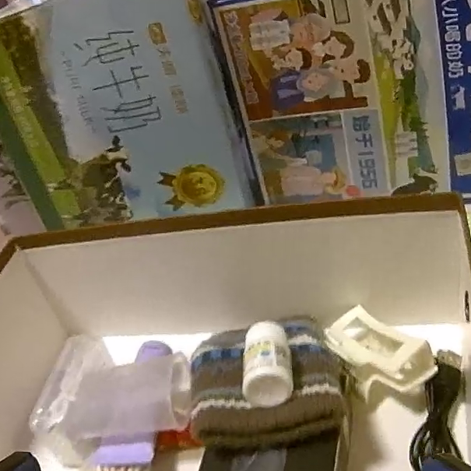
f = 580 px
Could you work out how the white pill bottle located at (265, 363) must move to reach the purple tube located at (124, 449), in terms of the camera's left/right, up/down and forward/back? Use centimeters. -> left: 9.1, then down: 6.3, then forward: 6.0
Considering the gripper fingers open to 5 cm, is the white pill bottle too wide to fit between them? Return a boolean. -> False
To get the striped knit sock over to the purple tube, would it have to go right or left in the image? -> left
